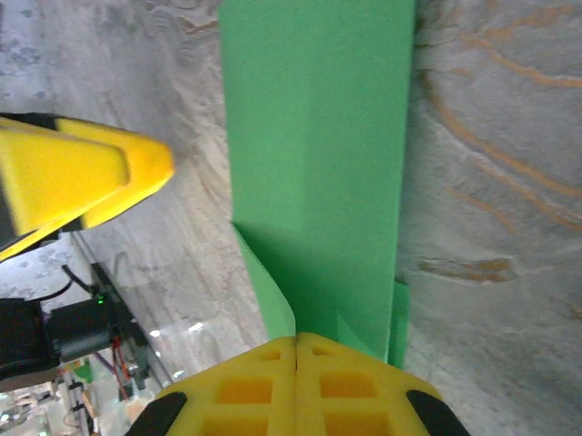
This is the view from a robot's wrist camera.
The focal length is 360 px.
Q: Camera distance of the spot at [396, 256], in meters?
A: 0.103 meters.
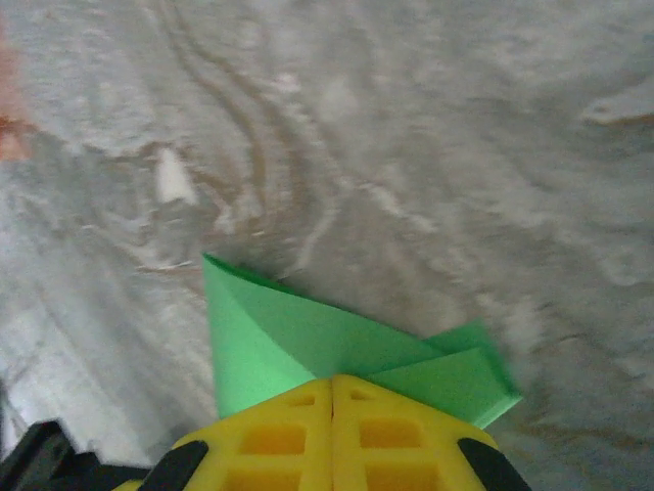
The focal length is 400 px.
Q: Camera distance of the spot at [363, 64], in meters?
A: 0.072 meters.
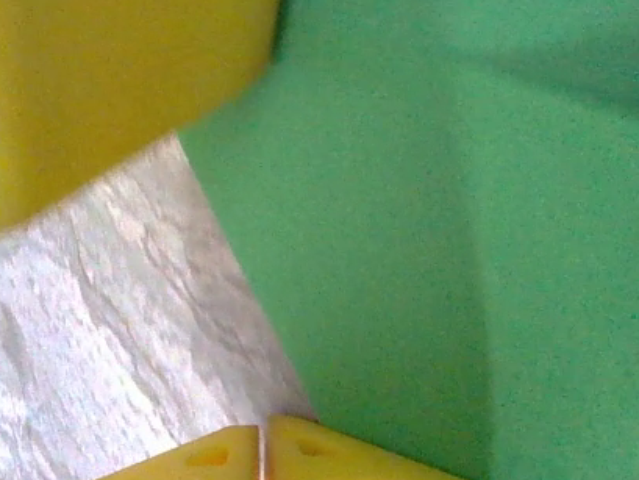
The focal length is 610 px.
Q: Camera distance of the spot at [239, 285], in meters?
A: 0.091 meters.
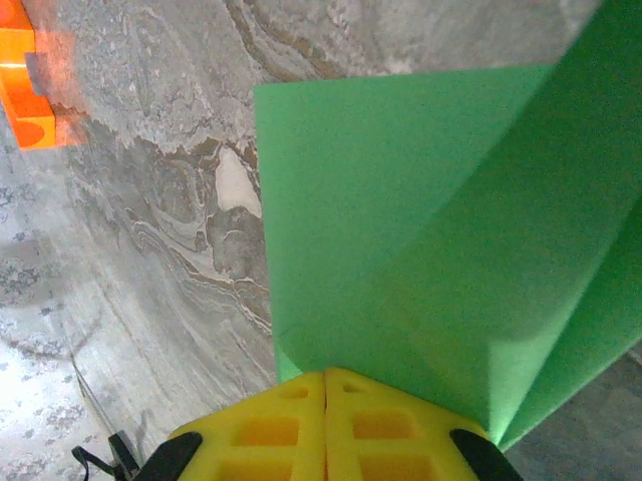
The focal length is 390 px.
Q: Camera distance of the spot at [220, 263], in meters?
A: 0.122 meters.
